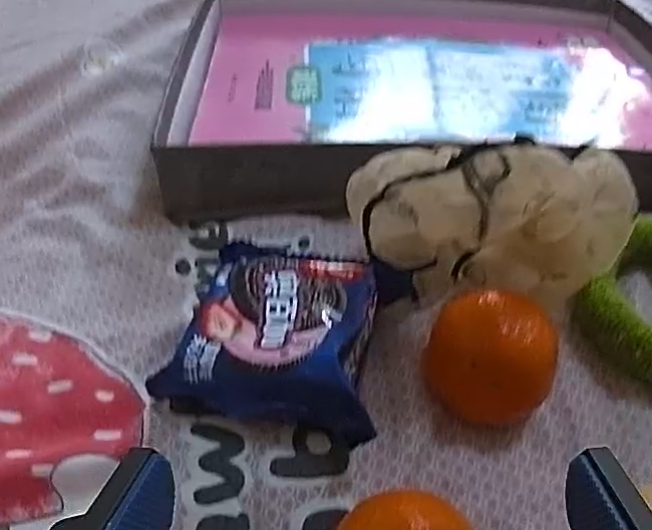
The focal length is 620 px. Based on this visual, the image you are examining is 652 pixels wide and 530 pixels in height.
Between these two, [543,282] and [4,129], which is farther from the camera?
[4,129]

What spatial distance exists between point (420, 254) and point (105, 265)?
0.404ft

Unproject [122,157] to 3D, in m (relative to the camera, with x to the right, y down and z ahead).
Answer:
(-0.099, -0.052, 0.286)

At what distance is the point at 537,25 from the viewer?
0.413 metres

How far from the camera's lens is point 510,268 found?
0.610 ft

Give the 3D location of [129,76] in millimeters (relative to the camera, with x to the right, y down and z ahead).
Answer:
(-116, -110, 340)

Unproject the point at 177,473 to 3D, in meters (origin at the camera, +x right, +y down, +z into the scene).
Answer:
(-0.044, 0.060, 0.171)

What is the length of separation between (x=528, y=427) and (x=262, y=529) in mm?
88

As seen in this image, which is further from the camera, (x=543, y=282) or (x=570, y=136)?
(x=570, y=136)

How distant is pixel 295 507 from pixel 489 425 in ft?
0.205

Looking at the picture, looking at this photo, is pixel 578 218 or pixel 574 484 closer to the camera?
pixel 574 484

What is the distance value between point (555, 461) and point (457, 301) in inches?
2.31

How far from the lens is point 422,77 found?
13.46 inches

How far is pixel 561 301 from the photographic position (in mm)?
191

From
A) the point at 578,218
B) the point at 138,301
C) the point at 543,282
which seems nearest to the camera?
the point at 578,218

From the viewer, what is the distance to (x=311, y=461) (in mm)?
174

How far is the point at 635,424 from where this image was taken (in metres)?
0.179

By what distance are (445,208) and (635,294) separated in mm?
103

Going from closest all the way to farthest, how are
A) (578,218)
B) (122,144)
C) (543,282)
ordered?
1. (578,218)
2. (543,282)
3. (122,144)

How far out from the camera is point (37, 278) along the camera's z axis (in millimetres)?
224

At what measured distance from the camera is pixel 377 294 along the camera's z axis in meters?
0.204

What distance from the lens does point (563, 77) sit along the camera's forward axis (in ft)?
1.162

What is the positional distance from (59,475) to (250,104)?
21.5 centimetres
